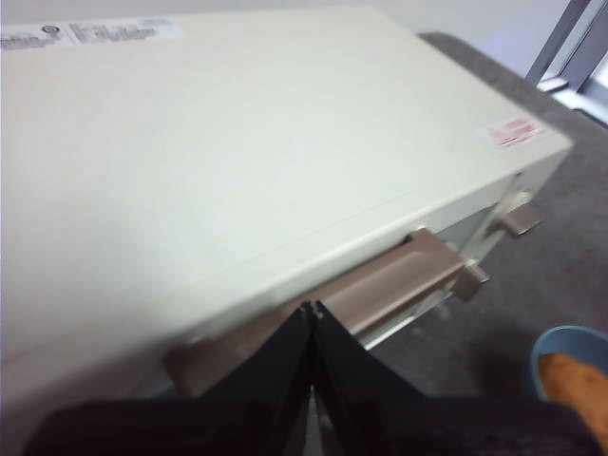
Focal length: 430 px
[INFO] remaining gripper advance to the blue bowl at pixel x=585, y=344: 21.8 cm
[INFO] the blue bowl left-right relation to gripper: right
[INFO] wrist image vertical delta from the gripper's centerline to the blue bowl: down 15.9 cm
